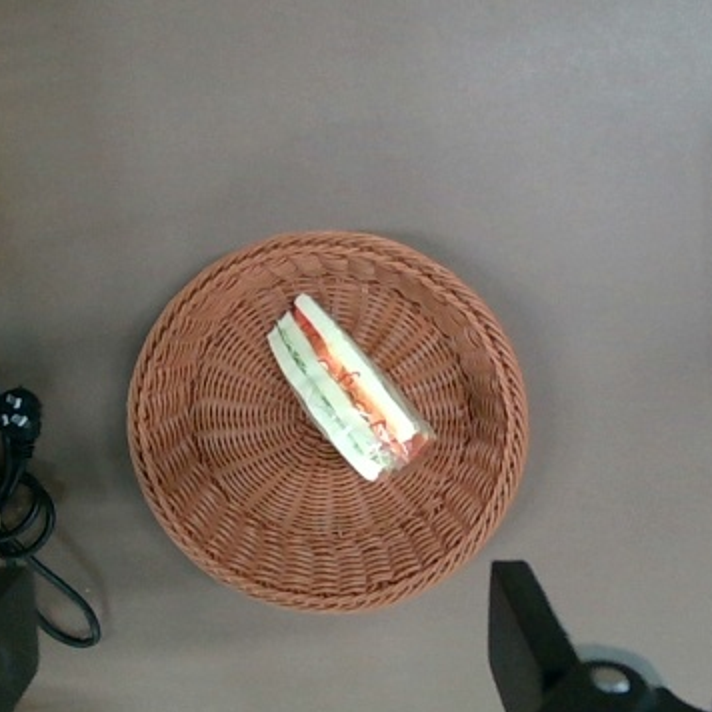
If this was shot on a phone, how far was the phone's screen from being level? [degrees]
Around 14°.
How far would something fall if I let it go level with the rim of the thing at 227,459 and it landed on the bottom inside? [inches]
Around 2.0 in.
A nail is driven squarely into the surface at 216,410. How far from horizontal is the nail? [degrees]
Around 81°.
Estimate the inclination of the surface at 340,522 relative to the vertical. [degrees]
Around 77°.
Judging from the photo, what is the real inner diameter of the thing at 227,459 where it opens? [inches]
Around 10.8 in.
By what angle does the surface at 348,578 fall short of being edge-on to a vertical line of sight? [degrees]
Around 39°.
